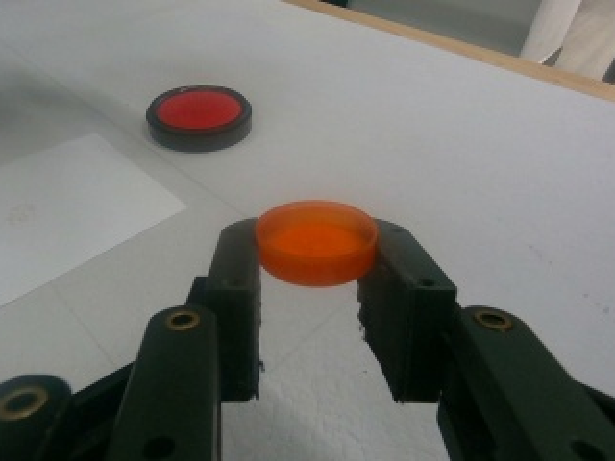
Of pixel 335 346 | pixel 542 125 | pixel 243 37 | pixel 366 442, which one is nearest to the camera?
pixel 366 442

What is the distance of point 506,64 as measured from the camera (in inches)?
17.33

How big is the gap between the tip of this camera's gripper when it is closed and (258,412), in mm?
66

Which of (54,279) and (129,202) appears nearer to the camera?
(54,279)

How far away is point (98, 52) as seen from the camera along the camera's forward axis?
35.6cm

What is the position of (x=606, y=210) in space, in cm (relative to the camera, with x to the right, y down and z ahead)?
(16.3, -1.1, 24.1)

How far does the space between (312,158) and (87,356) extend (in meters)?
0.165

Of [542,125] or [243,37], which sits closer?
[542,125]

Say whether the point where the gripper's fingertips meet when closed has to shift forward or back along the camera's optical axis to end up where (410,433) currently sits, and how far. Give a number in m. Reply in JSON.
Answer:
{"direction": "forward", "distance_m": 0.030}

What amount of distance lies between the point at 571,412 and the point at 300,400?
0.365ft

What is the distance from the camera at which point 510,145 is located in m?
0.285

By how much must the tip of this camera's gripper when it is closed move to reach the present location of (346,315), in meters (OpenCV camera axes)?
(0.016, 0.029, 0.063)

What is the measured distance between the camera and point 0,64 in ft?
1.075

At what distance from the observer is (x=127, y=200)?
0.714 feet

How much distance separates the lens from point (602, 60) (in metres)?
1.961

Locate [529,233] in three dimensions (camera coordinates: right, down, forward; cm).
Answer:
(11.3, 0.1, 22.2)

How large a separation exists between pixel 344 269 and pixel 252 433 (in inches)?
3.42

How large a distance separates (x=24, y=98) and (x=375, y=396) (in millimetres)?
313

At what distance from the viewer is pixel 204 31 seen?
0.410m

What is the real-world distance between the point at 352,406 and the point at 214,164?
159mm

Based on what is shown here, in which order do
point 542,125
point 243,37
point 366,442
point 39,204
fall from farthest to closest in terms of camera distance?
1. point 243,37
2. point 542,125
3. point 39,204
4. point 366,442

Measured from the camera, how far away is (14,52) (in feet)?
1.134

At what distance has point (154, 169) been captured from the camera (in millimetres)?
239

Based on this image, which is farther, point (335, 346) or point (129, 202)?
point (129, 202)

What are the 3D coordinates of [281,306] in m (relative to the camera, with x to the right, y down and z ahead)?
(-0.011, 0.032, 0.176)

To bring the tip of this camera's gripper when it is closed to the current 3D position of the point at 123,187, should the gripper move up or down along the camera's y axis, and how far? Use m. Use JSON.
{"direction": "up", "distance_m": 0.031}

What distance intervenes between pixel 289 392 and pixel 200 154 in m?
0.160
